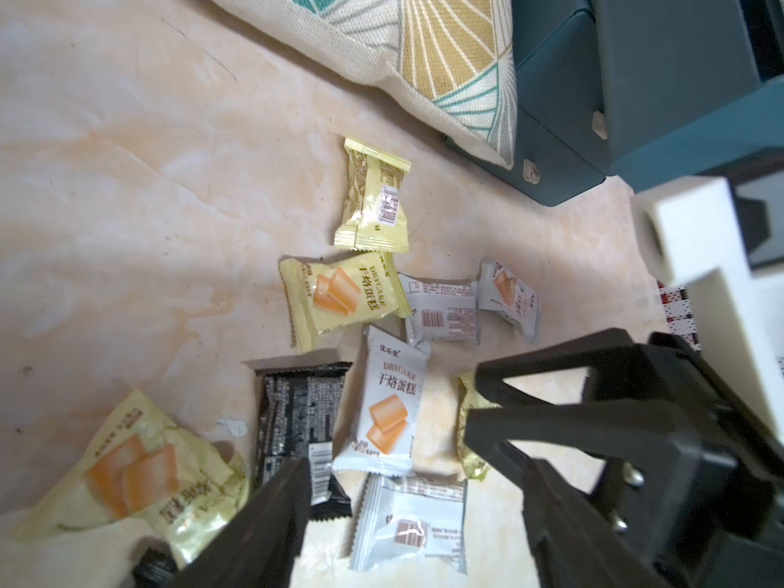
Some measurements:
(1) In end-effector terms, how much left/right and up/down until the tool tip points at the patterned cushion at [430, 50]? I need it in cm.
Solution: right: 1.0 and up: 11.8
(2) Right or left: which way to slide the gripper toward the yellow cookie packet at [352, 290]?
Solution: left
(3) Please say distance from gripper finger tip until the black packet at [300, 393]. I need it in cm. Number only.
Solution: 10.8
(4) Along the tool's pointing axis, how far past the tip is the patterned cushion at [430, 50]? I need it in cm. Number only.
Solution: 17.2
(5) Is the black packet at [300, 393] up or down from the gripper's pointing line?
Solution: down
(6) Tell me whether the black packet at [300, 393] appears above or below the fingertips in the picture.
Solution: above
